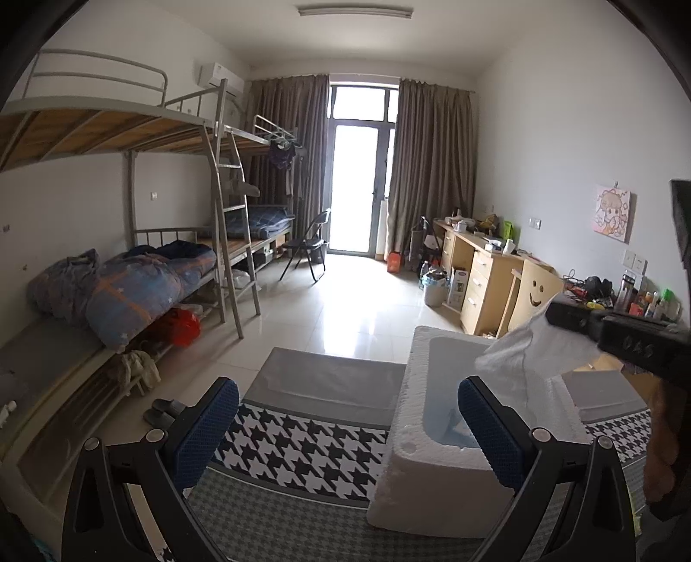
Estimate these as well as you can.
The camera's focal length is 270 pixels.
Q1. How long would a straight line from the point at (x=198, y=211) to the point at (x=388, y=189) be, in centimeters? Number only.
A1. 250.2

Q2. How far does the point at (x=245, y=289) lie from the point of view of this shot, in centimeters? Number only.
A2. 186.0

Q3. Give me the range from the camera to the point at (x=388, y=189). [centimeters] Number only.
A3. 339.8

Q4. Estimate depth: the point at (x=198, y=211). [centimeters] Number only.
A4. 272.9

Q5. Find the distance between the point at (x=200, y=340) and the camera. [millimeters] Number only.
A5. 1673

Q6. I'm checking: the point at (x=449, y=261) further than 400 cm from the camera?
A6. no

